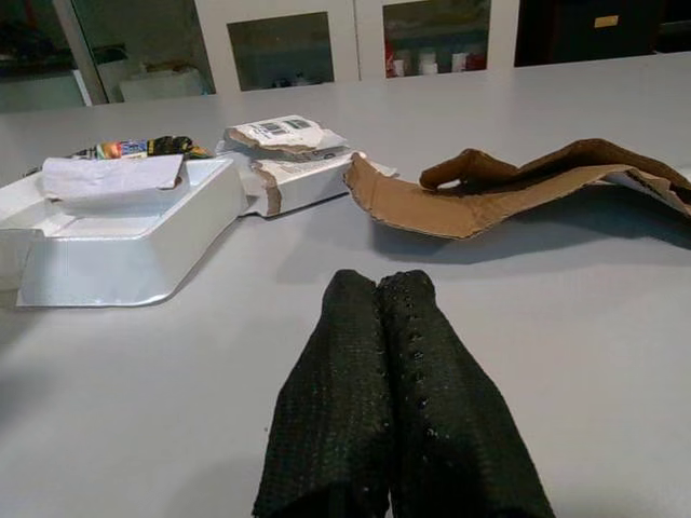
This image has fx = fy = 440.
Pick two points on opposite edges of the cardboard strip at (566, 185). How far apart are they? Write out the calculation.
True span ≈ 15.8 cm
Edges: (357, 201), (683, 177)
Apparent span = sqrt((683 - 357)^2 + (201 - 177)^2) = 327 px
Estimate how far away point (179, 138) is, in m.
0.354
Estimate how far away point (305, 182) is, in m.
0.268
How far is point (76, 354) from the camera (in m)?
0.176
